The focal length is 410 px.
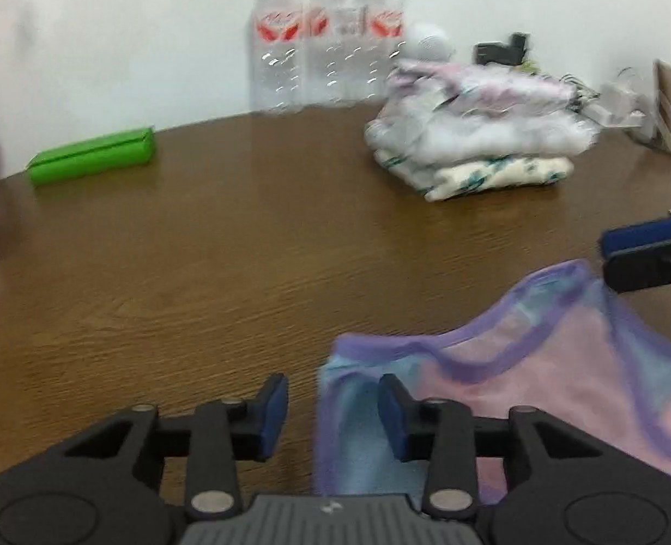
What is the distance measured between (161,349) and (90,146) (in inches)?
12.23

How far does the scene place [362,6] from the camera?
475 millimetres

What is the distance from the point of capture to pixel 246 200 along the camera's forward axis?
0.340m

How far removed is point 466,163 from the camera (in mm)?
332

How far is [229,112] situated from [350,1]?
234mm

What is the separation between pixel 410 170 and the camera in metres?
0.376

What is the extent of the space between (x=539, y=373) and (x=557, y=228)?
178mm

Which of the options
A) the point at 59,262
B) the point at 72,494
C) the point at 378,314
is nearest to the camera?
the point at 72,494

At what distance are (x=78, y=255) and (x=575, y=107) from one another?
32.24 inches

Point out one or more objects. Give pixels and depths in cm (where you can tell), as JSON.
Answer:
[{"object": "wooden table", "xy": [229, 263], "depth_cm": 27.4}, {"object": "pink-and-blue garment", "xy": [546, 405]}]

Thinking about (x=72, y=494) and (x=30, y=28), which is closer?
(x=72, y=494)

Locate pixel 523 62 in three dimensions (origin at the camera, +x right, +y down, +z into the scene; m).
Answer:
(0.336, -0.380, 0.609)

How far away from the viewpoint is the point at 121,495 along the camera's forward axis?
5.6 centimetres

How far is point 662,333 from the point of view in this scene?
0.745ft

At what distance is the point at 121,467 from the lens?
65 mm

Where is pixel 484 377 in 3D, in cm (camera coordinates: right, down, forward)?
(7.8, 5.5, 19.9)

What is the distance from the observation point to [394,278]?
0.266 m

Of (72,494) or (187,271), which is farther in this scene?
(187,271)
